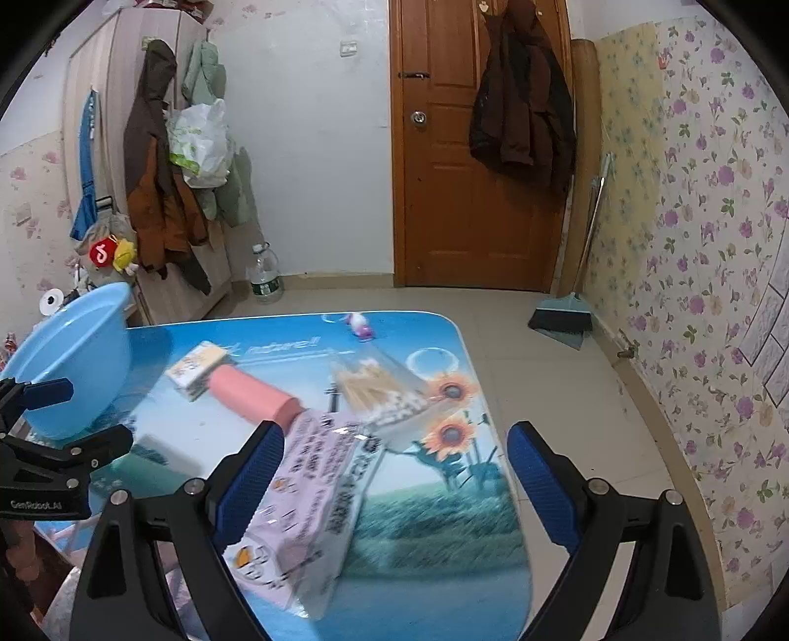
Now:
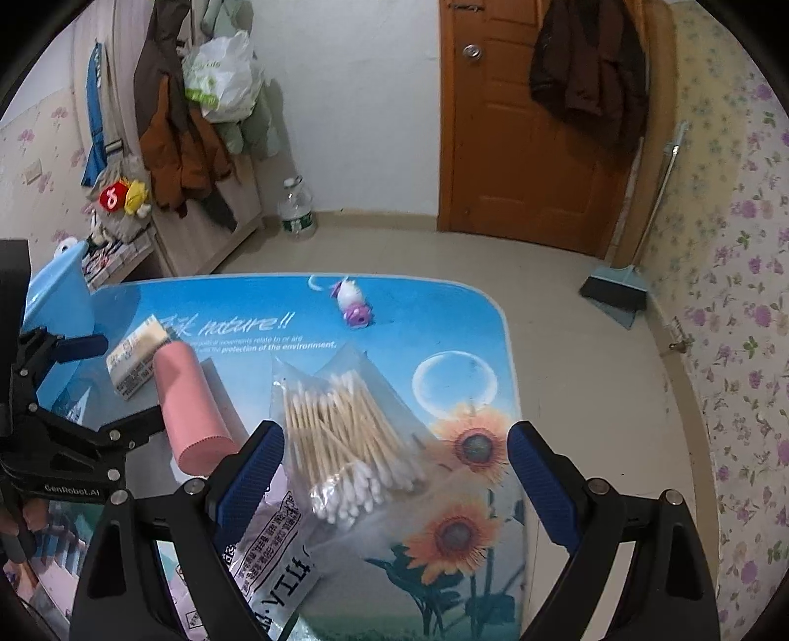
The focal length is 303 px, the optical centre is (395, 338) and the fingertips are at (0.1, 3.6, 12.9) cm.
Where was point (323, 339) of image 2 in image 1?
[345, 349]
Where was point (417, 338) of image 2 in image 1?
[406, 343]
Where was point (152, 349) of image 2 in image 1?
[215, 361]
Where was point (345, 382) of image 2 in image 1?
[370, 363]
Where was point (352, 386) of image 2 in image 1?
[375, 365]
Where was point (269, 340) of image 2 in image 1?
[307, 353]
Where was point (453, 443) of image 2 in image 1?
[438, 390]
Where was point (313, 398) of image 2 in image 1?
[353, 372]
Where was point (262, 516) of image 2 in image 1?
[332, 435]
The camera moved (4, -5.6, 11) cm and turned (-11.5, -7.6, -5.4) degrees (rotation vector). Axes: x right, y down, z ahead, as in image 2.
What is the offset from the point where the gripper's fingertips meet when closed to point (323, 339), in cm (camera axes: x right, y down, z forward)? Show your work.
Match in image 1: (345, 349)
Lens distortion: small
Without the rotation = (345, 349) rotated by (11.5, 7.6, 5.4) degrees = (387, 285)
Disparity in x = 387 - 323 = 64 px
Pixels from centre = 387 - 395 = -8 px
Depth = (focal length * move right - pixels from centre * move ahead) / disparity = (303 * 4 - (-8) * 11) / 64 = (1212 - (-88)) / 64 = 1300 / 64 = 20.3 cm
Right of the camera = (x - centre x) * depth / focal length = (323 - 395) * 20.3 / 303 = -4.8 cm
Down from the camera = (y - centre y) * depth / focal length = (339 - 338) * 20.3 / 303 = 0.1 cm
From the fingertips = (right, down, depth) - fingertips = (-4.8, 0.1, 20.3) - (0.1, 3.6, 12.9) = (-4.9, -3.5, 7.4) cm
Between the fingers? no
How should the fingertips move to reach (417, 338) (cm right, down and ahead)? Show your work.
Match in image 1: (406, 343)
Lens distortion: small
Without the rotation = (406, 343) rotated by (11.5, 7.6, 5.4) degrees = (450, 284)
Disparity in y = 284 - 338 = -54 px
Pixels from centre = 284 - 338 = -54 px
Depth = (focal length * move down - pixels from centre * move ahead) / disparity = (303 * (-5.6) - (-54) * 11) / (-54) = (-1696.8 - (-594)) / (-54) = -1102.8 / (-54) = 20.4 cm
Right of the camera = (x - centre x) * depth / focal length = (417 - 395) * 20.4 / 303 = 1.5 cm
Down from the camera = (y - centre y) * depth / focal length = (338 - 338) * 20.4 / 303 = 0.0 cm
From the fingertips = (right, down, depth) - fingertips = (1.5, 0.0, 20.4) - (0.1, 3.6, 12.9) = (1.4, -3.6, 7.5) cm
Between the fingers? no
